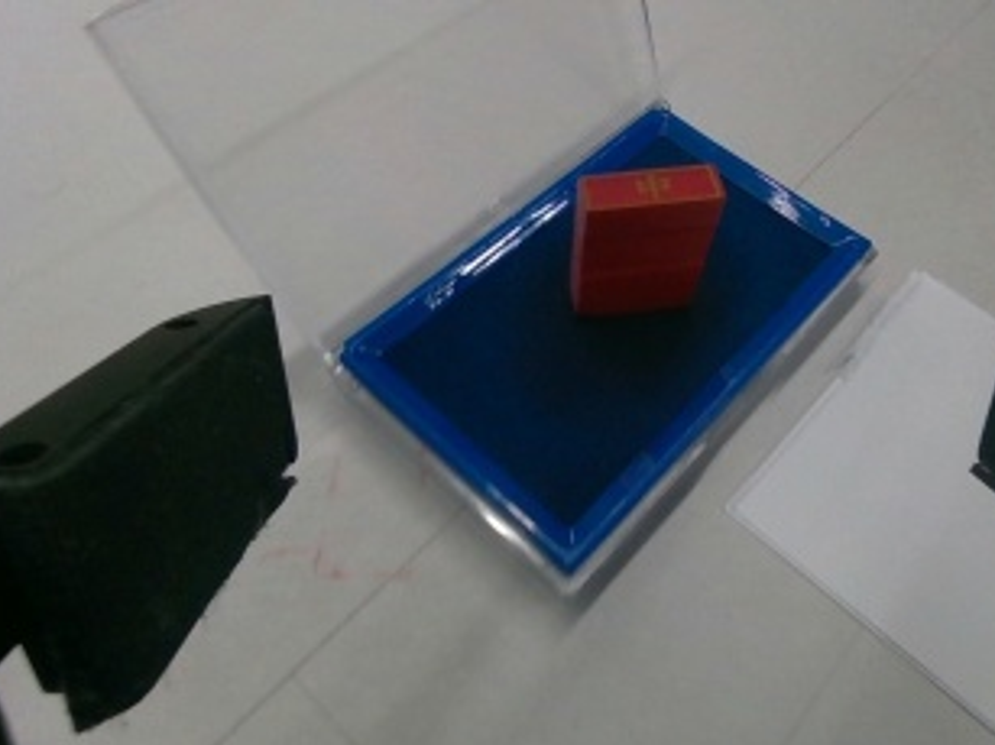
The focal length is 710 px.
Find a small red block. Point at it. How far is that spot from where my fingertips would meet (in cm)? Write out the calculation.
Where the fingertips would meet: at (621, 358), depth ≈ 10.8 cm
Small red block: at (643, 238), depth ≈ 16.4 cm
Ahead = object depth - fingertip depth = 16.4 - 10.8 = 5.6 cm
Right of the fingertips ≈ 0.8 cm
Down from the fingertips ≈ -3.1 cm
Distance = √(ahead² + right² + down²) = √(5.6² + 0.8² + (-3.1)²) = 6.5 cm
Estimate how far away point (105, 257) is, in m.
0.208
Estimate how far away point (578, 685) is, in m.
0.159
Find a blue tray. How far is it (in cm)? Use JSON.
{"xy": [585, 425], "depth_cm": 17.5}
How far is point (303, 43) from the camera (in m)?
0.256
